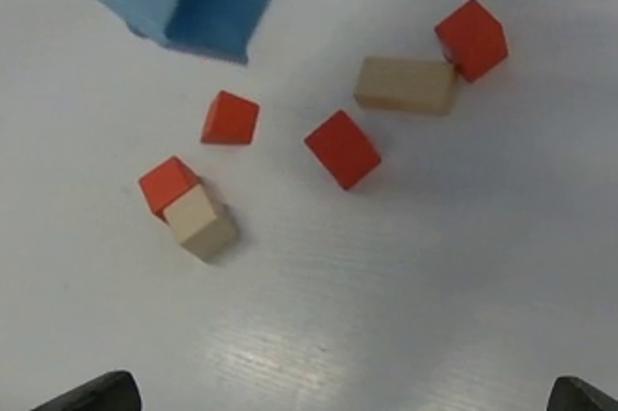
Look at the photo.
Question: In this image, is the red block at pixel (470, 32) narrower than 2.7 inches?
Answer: Yes.

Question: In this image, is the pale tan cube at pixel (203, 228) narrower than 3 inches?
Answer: Yes.

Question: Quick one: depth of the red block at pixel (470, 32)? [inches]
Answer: About 16.5 inches.

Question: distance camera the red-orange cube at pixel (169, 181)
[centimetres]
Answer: About 45.5 centimetres.

